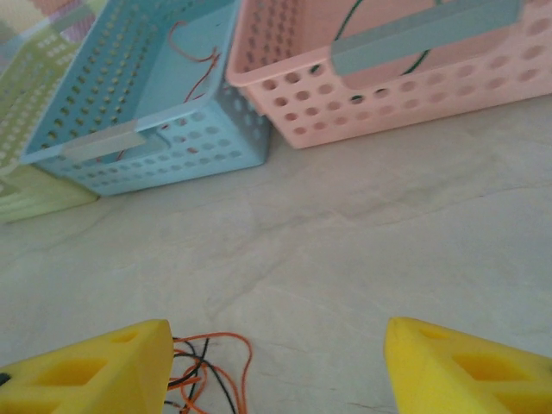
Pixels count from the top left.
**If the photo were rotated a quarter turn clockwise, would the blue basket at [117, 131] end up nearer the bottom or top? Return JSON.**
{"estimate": "top"}

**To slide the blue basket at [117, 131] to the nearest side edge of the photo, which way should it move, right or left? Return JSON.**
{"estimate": "left"}

